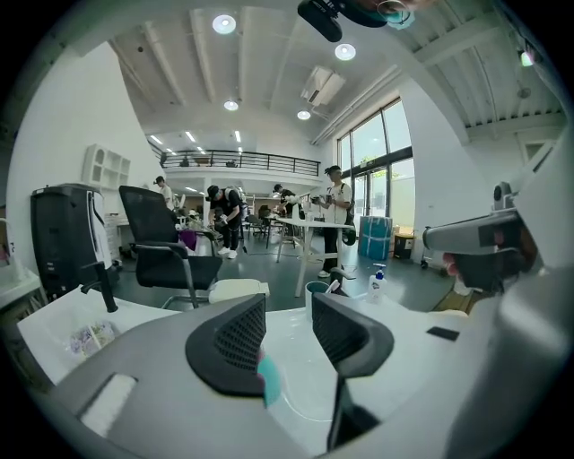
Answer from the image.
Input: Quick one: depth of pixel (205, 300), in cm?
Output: About 105.2 cm from the camera.
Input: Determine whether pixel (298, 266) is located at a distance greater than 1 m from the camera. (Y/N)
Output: Y
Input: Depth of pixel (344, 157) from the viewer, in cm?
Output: 479.7 cm from the camera.
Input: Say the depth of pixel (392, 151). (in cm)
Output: Maybe 286.3 cm.
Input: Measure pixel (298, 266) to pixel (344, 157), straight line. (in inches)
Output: roughly 190.7 in
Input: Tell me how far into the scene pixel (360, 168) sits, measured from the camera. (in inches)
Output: Looks like 156.4 in.
